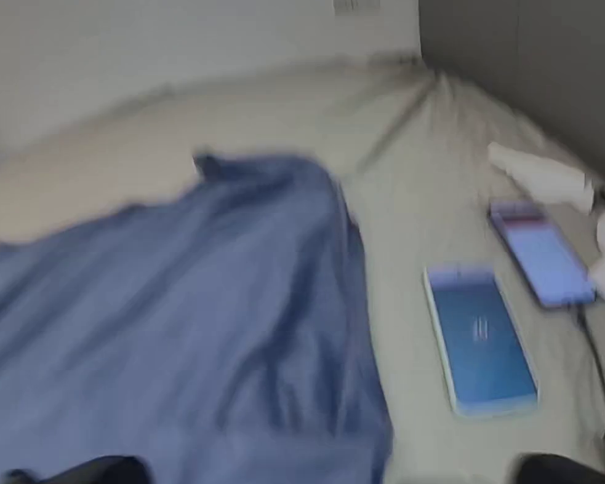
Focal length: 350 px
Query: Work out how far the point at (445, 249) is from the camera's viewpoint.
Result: 13 in.
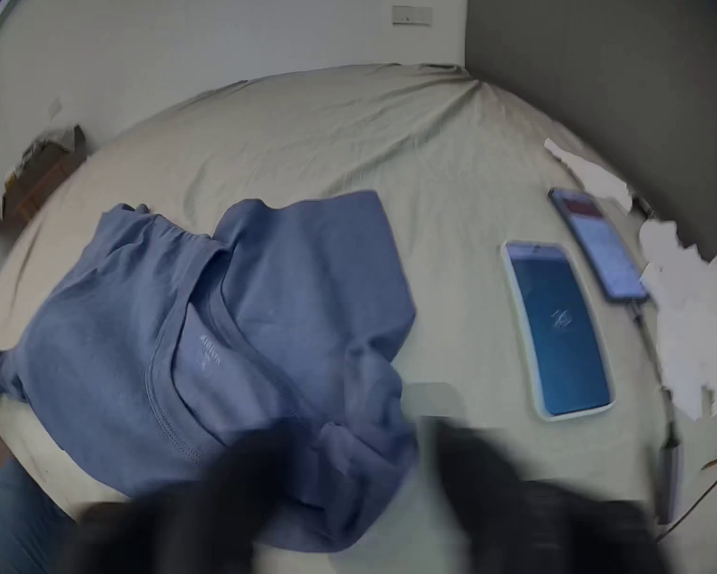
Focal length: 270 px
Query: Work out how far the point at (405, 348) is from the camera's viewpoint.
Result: 6 in.
